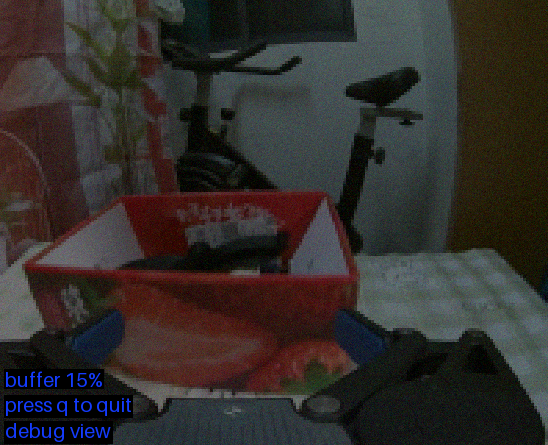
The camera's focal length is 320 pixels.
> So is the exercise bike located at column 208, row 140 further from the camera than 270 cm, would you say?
no
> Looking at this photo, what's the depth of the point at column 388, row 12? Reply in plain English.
The point at column 388, row 12 sits 100.0 cm from the camera.
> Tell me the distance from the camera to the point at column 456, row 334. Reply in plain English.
Looking through the camera, the point at column 456, row 334 is about 32.0 cm away.
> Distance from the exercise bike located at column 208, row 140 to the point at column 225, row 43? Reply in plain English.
distance from the point at column 225, row 43 to the exercise bike located at column 208, row 140 is roughly 60.6 cm
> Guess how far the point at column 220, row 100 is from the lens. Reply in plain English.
In camera coordinates, the point at column 220, row 100 has a depth of 134.5 cm.
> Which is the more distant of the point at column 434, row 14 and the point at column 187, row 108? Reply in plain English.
Checking the point at column 434, row 14 against the point at column 187, row 108, the farther from the camera turns out to be the point at column 187, row 108.
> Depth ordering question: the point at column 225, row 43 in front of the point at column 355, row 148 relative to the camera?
no
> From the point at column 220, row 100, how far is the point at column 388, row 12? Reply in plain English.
The Euclidean distance from the point at column 220, row 100 to the point at column 388, row 12 measures 81.6 cm.
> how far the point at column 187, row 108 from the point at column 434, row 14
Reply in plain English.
From the point at column 187, row 108 to the point at column 434, row 14 it is 94.4 cm.
